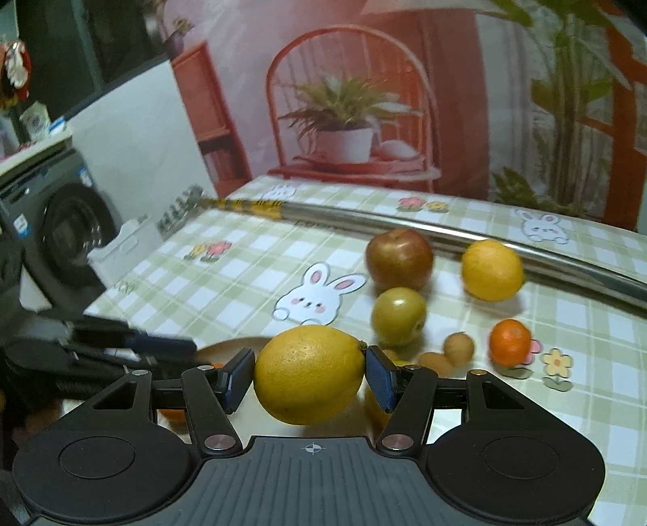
Operator: To get the red apple @ 398,256 sharp after focusing on the big yellow fruit @ 308,373, would the focus have to move farther out?
Robot: yes
Operator: With the camera turning leftward, would whatever is at the centre of the current view leave the shot later or earlier than the green checked cloth @ 216,291?
Robot: earlier
Operator: If the big yellow fruit @ 308,373 and the red apple @ 398,256 were towed in a line straight toward the camera, would the big yellow fruit @ 308,373 be in front?
Robot: yes
Operator: Should a centred tool travel away from or towards the left side of the frame to grab the green checked cloth @ 216,291?
Robot: towards
